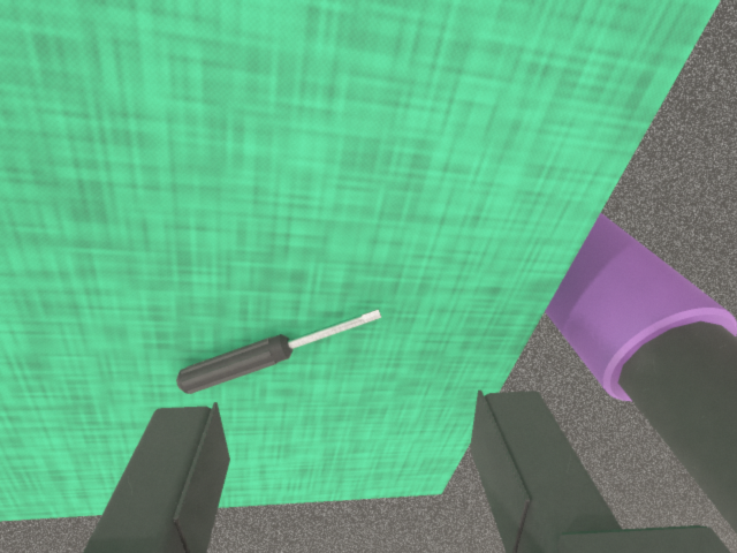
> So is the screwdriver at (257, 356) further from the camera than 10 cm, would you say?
yes
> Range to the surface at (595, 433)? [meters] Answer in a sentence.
The distance from the camera to the surface at (595, 433) is 2.07 m.
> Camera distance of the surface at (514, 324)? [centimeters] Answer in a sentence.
The camera is separated from the surface at (514, 324) by 28 cm.
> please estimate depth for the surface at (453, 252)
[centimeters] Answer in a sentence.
Along the camera's viewing axis, the surface at (453, 252) is 23 cm out.
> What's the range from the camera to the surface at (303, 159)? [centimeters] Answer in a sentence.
Measured from the camera, the surface at (303, 159) is 19 cm away.
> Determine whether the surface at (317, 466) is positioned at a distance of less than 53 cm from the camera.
yes
